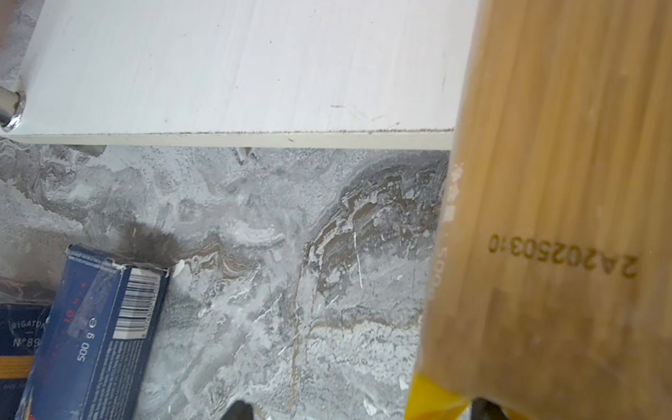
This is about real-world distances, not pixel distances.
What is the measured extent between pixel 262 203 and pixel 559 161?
19.5cm

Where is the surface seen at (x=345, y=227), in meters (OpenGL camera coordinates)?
(0.006, -0.008, -0.220)

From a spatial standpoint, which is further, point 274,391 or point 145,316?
point 145,316

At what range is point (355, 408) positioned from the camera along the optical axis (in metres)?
0.195

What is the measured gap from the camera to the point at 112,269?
0.865 feet

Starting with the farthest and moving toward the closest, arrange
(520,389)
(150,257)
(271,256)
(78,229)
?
1. (78,229)
2. (150,257)
3. (271,256)
4. (520,389)

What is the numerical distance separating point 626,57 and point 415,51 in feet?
0.240

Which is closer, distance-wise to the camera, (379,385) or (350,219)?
(379,385)

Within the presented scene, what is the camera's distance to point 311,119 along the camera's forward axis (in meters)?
0.162

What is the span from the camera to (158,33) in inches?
9.47

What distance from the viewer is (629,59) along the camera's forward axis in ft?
0.266

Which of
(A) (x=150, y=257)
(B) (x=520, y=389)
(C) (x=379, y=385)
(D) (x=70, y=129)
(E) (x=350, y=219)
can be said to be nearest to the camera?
(B) (x=520, y=389)

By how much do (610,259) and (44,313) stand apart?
0.349 m

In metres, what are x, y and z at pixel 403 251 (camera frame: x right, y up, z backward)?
(0.034, -0.018, -0.199)

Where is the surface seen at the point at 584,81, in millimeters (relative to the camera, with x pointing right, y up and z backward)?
(55, 27, -86)

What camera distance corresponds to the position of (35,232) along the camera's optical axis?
0.406 metres

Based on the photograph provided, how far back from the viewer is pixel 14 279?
374 millimetres

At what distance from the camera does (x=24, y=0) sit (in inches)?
23.37

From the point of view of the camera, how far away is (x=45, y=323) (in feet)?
1.000

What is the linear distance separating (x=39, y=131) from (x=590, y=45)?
1.092 feet

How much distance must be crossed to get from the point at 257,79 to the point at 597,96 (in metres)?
0.140

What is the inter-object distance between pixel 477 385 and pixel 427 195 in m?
0.119

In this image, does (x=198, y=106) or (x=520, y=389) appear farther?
(x=198, y=106)
